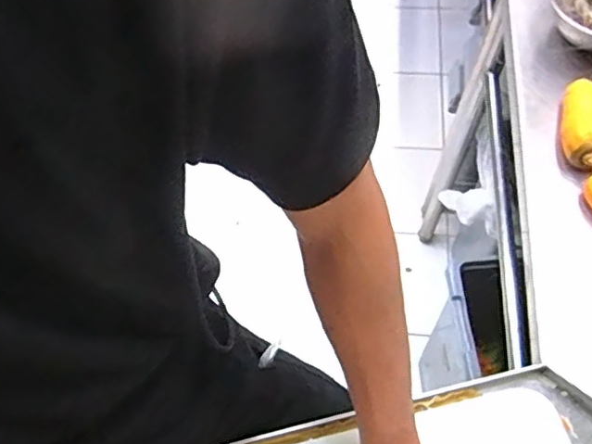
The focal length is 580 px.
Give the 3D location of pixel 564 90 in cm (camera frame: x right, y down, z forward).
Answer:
(36.8, -17.8, 84.6)

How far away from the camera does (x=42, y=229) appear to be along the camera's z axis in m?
0.266

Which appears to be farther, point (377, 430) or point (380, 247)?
point (377, 430)

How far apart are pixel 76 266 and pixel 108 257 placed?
2.0cm

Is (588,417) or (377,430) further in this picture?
(588,417)

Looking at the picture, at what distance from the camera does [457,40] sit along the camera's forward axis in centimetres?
226.2

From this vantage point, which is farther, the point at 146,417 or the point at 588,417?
the point at 588,417

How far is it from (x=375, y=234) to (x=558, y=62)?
627 mm

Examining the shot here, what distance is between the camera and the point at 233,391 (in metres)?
0.548

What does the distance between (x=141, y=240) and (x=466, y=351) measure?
2.682 feet

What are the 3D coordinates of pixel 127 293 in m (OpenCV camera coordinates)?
(-0.105, 0.045, 0.355)

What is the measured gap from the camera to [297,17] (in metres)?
0.262

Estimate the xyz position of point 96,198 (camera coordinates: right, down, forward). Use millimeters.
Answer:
(-96, -11, 277)

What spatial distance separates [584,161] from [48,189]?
0.700 meters

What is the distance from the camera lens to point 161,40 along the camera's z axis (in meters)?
0.235

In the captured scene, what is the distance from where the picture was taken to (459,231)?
176.0 centimetres

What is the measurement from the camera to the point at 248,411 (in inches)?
22.82

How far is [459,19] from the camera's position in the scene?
2.288 meters

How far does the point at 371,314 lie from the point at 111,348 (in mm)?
190

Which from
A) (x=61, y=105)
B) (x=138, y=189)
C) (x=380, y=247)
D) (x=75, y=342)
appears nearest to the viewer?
(x=61, y=105)

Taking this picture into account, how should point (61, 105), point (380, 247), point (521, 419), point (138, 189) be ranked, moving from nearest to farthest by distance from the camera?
point (61, 105) < point (138, 189) < point (380, 247) < point (521, 419)

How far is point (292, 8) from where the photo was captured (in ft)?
0.846
